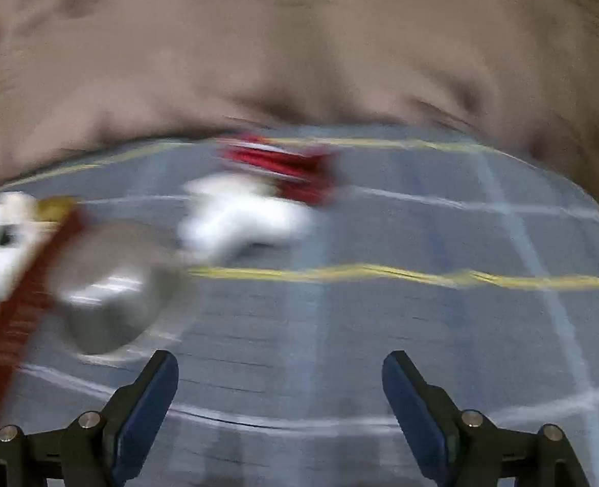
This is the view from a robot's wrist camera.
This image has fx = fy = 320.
Please report how much more distance separates the camera from the spot at (135, 157) than from the spot at (220, 484). (Unit: centimeters)

28.7cm

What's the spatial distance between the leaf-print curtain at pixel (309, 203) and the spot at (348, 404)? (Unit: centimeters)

This image doesn't seem to have a leaf-print curtain in it.

